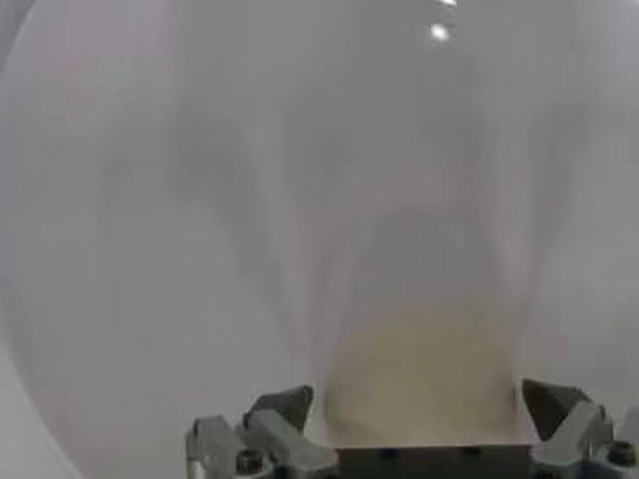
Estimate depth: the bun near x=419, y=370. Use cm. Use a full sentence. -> The bun near x=419, y=370 lies at roughly 23.6 cm from the camera.
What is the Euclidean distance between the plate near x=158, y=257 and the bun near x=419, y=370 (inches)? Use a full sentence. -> A straight line from the plate near x=158, y=257 to the bun near x=419, y=370 would be 4.6 in long.
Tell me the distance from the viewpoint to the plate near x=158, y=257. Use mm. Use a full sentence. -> The distance from the camera to the plate near x=158, y=257 is 241 mm.
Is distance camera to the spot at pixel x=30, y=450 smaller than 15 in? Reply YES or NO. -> YES
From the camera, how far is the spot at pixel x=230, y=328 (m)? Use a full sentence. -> The spot at pixel x=230, y=328 is at a depth of 0.241 m.
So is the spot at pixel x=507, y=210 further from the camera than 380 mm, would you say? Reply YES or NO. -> NO
